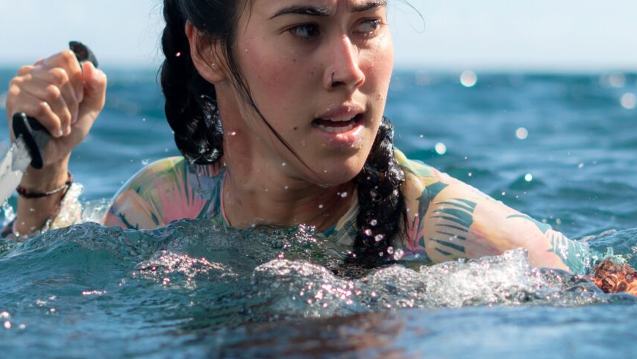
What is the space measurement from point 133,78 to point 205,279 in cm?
2553

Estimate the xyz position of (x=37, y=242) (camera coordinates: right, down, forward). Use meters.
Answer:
(-1.04, 0.23, 4.33)

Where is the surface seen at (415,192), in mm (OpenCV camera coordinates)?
(329, 43, 3921)

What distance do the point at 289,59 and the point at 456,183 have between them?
2.44ft

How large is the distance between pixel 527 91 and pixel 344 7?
52.0ft

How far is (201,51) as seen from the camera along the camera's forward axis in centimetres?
405

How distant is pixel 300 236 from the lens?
398 centimetres

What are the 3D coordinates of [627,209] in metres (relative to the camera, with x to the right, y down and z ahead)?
(1.80, 0.17, 6.68)

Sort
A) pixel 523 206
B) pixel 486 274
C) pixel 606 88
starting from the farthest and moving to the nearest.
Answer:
pixel 606 88, pixel 523 206, pixel 486 274

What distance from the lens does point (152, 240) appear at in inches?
165

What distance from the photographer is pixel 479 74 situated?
119ft

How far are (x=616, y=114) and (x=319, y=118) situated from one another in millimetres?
10598

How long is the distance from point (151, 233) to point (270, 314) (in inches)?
44.4

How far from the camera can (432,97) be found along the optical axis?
57.5 ft

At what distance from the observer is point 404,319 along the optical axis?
3141mm

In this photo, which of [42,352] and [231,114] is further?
[231,114]

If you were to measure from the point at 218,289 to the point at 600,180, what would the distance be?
4.68 metres

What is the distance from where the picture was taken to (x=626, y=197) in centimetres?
705

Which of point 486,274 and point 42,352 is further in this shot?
point 486,274

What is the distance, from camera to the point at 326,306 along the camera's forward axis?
129 inches

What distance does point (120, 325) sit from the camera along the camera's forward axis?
324cm

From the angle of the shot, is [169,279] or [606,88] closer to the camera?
[169,279]

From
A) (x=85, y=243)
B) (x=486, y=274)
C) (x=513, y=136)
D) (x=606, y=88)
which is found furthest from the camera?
(x=606, y=88)
